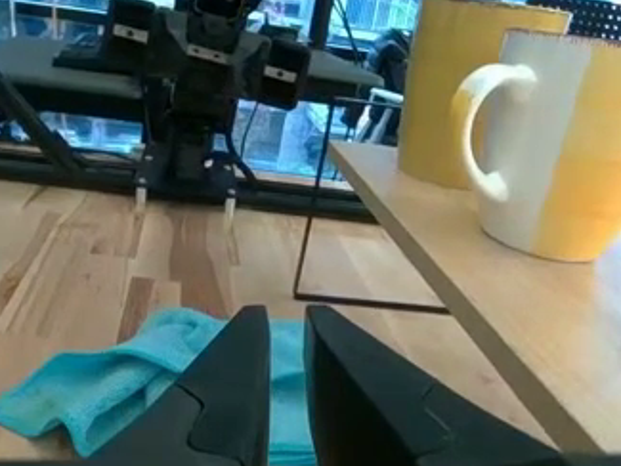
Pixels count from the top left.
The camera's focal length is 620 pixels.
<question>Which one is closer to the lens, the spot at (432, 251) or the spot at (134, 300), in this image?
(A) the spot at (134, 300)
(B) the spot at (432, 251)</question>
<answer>(B)</answer>
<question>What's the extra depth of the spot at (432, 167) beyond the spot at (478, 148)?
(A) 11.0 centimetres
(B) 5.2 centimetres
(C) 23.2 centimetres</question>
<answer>(A)</answer>
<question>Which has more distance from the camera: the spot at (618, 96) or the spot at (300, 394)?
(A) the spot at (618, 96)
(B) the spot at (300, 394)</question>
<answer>(B)</answer>
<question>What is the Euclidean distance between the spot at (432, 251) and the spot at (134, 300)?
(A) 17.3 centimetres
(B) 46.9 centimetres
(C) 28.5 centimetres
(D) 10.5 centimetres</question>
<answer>(C)</answer>
